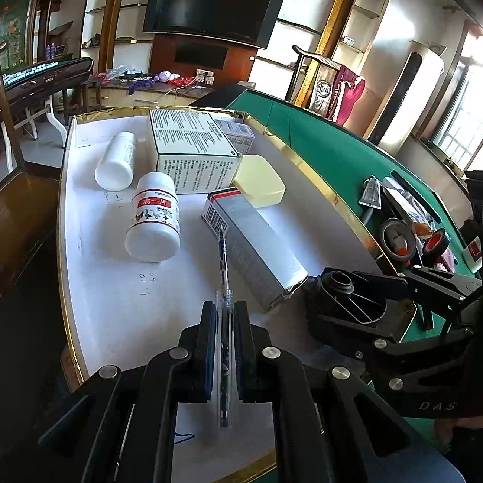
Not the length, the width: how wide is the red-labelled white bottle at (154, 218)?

2.8 cm or so.

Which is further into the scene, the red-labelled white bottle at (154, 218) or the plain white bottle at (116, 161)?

Probably the plain white bottle.

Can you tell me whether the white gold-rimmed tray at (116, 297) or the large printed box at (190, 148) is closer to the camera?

The white gold-rimmed tray is the nearer one.

